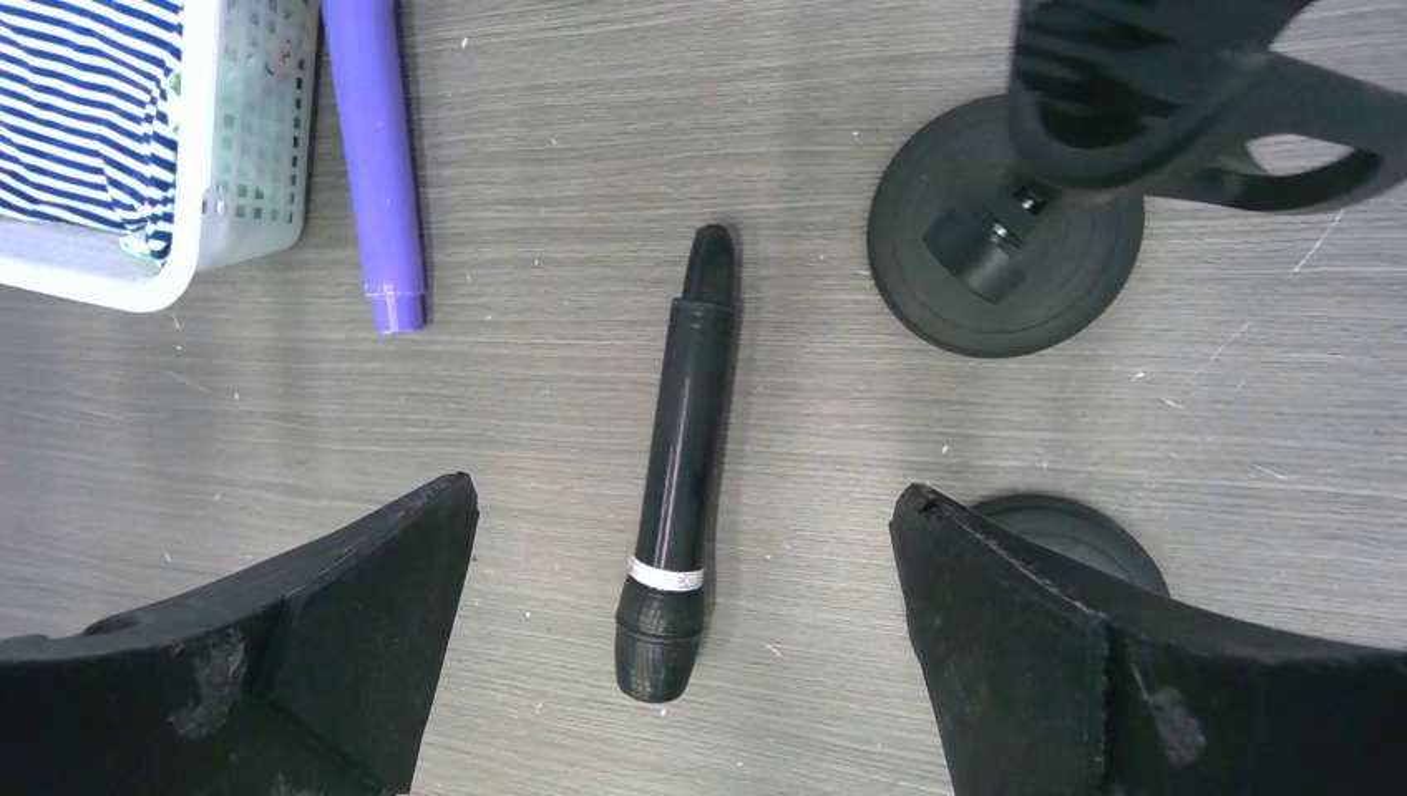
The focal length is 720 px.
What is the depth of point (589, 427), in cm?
38.9
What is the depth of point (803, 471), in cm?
35.9
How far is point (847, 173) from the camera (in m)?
0.33
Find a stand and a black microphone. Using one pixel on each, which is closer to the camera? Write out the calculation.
Stand: pixel (1150, 87), depth ≈ 8.8 cm
Black microphone: pixel (661, 596), depth ≈ 34.7 cm
Comparison: 8.8 < 34.7
Closer to the camera: stand
